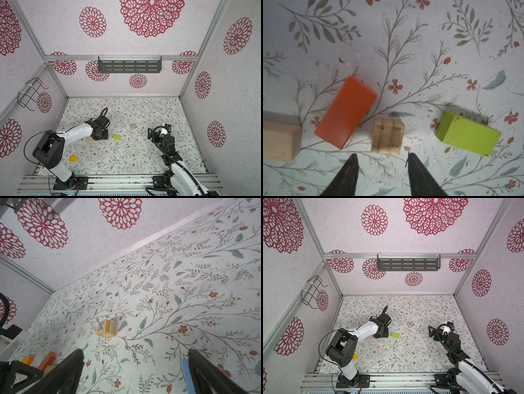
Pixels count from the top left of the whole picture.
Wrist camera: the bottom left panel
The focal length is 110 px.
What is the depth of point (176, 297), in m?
0.260
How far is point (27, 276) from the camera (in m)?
0.713
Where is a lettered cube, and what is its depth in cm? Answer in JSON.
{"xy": [105, 329], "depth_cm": 25.7}
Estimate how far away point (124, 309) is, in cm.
32.4
